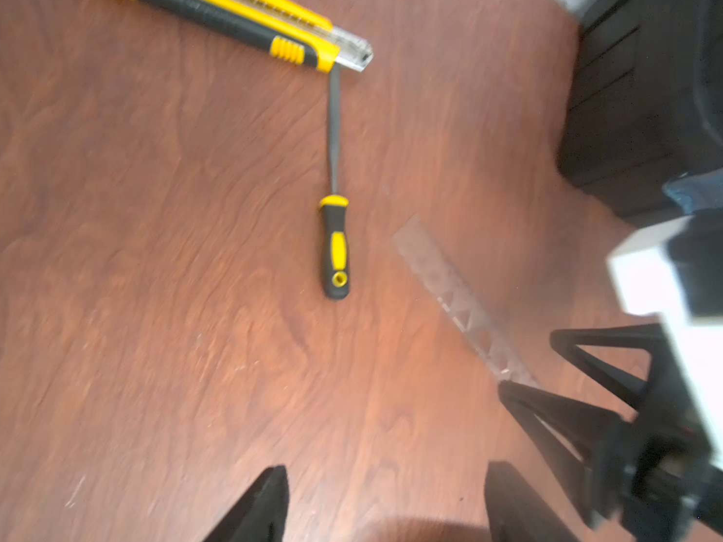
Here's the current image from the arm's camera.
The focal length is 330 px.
### Are the gripper fingertips closer than 3 inches to the yellow-black screwdriver seen at (334, 270)?
no

